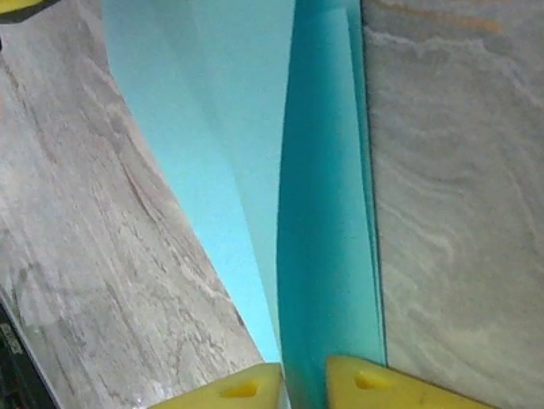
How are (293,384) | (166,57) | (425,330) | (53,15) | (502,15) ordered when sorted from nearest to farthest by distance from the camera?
(502,15) < (425,330) < (293,384) < (166,57) < (53,15)

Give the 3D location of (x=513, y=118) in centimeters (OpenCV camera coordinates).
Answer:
(2.9, -1.0, 6.1)

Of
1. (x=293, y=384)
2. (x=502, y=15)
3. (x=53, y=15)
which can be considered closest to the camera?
(x=502, y=15)

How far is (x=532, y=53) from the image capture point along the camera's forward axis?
0.190 ft

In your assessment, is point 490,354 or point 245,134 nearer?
point 490,354

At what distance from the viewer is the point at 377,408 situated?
0.072 metres

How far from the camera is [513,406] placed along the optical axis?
7.0 centimetres

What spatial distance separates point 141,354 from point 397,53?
0.152 meters

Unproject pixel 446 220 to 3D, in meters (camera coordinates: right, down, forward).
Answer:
(0.024, 0.002, 0.073)

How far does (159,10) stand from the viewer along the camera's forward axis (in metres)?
0.122

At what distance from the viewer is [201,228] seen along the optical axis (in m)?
0.132

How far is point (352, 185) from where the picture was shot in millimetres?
85

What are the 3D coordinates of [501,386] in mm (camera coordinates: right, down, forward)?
(31, 25, 71)

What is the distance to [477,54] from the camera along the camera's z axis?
6.3 centimetres

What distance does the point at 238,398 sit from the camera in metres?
0.078

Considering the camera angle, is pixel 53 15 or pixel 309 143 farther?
pixel 53 15

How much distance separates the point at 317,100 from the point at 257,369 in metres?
0.045

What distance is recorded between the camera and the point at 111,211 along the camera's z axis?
18.4 centimetres

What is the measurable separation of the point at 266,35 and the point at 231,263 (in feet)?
0.176

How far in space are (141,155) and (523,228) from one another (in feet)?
0.376

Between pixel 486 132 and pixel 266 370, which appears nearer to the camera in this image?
pixel 486 132

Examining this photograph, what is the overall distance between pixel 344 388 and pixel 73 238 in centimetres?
17.9

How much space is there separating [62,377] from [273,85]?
0.272m
